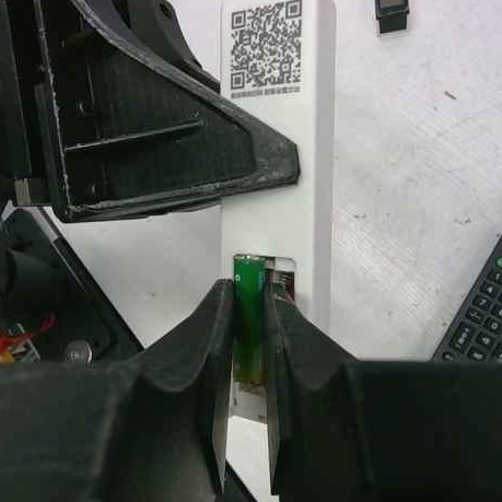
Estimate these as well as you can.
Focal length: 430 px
the black remote axial distance ahead of gripper: 0.063 m
Euclidean distance to the green cylindrical battery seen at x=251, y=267 from fingertips: 0.014 m
